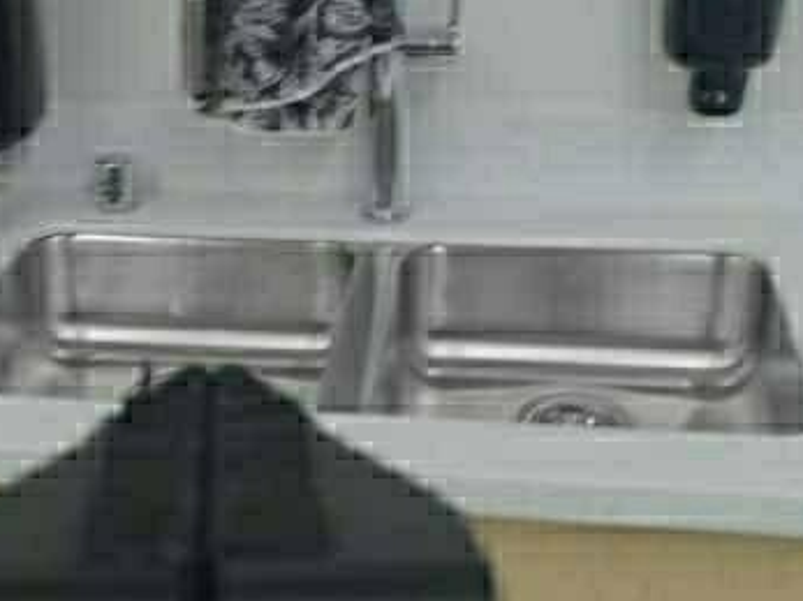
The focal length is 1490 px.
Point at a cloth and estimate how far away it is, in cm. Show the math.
Pixel: (301, 19)
Opposite edges: (212, 40), (399, 29)
Apparent size = √((399 − 212)² + (40 − 29)²) = 187 px
Actual size ≈ 17.3 cm
Distance = focal length × actual size / apparent size = 1490 × 17.3 / 187 = 137.8 cm
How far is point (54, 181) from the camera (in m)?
1.54
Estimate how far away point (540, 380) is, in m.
1.39
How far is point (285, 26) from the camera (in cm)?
129.4
